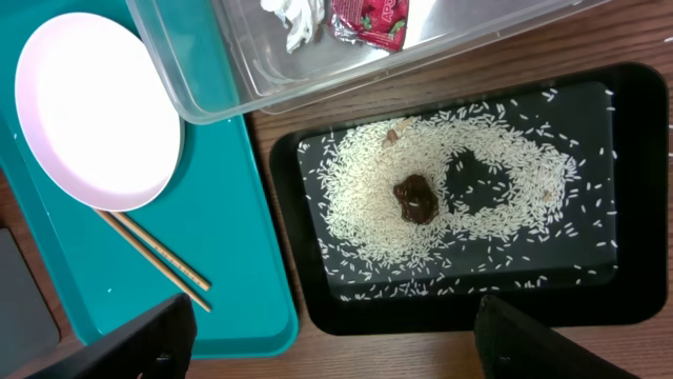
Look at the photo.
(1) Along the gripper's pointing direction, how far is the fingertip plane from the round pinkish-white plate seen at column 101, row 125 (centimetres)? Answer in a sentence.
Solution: The gripper's remaining advance to be level with the round pinkish-white plate seen at column 101, row 125 is 26.6 centimeters.
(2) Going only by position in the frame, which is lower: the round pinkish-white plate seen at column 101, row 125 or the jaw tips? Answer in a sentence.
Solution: The jaw tips are lower in the frame.
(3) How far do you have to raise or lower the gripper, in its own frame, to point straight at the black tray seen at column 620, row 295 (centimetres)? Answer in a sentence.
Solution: The gripper's vertical error to the black tray seen at column 620, row 295, expressed in its own frame, is 12.1 centimeters down.
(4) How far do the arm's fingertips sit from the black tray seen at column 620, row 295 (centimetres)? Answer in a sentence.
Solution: The straight-line distance between the gripper tips and the black tray seen at column 620, row 295 is 29.8 centimeters.
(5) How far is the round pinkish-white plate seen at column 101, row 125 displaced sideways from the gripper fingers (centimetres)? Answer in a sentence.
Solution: Relative to the jaws, the side-to-side position of the round pinkish-white plate seen at column 101, row 125 is 23.8 centimeters to the left.
